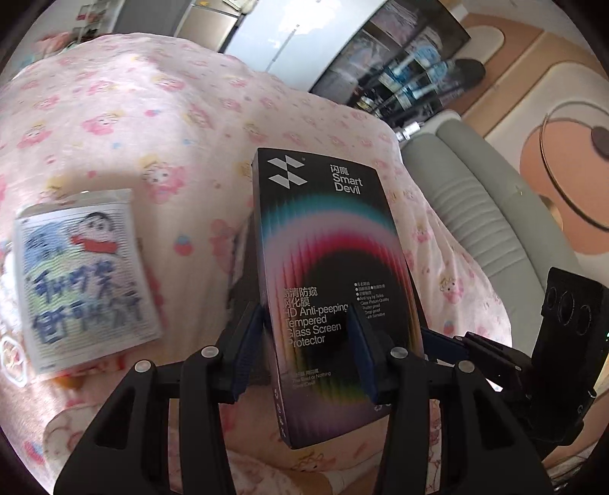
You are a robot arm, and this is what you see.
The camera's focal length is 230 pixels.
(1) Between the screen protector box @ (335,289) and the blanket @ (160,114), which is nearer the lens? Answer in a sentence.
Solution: When the blanket @ (160,114) and the screen protector box @ (335,289) are compared by distance to the camera, the closer is the screen protector box.
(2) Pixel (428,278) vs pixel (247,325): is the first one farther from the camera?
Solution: Yes
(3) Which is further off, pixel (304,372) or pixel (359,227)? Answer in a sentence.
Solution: Between pixel (304,372) and pixel (359,227), the one lying at greater depth is pixel (359,227).
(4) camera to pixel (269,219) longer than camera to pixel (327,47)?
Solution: No
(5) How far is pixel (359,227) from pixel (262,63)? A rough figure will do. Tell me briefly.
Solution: The Euclidean distance from pixel (359,227) to pixel (262,63) measures 188 cm.
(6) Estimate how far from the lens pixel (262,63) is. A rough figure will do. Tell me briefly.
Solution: Looking through the camera, pixel (262,63) is about 137 cm away.
